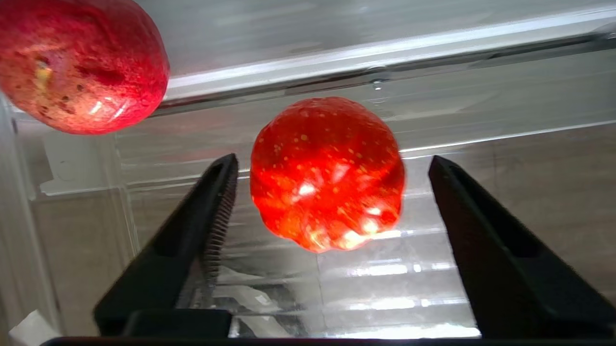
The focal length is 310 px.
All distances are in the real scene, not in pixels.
> What distance is there between the spot at pixel (x=39, y=49) and the spot at pixel (x=18, y=30)?
0.4 inches
> How far from the camera would you say the spot at pixel (x=89, y=54) is?
1. 2.6 inches
2. 11.4 inches
3. 1.3 inches
4. 5.5 inches
4
> depth of the spot at pixel (x=18, y=30)
1. 2.6 inches
2. 5.2 inches
2
> What is the Euclidean distance between the spot at pixel (x=89, y=54) and the spot at pixel (x=19, y=60)?
1. 0.5 inches
2. 1.1 inches
2
> How far apart, point to point, are the spot at pixel (x=137, y=35) and the spot at pixel (x=66, y=33)?
1. 1.2 inches
2. 1.9 inches
1
> What depth would a depth sensor at the camera report for the spot at pixel (x=55, y=25)?
1. 3.4 inches
2. 8.3 inches
3. 2.2 inches
4. 5.3 inches
4
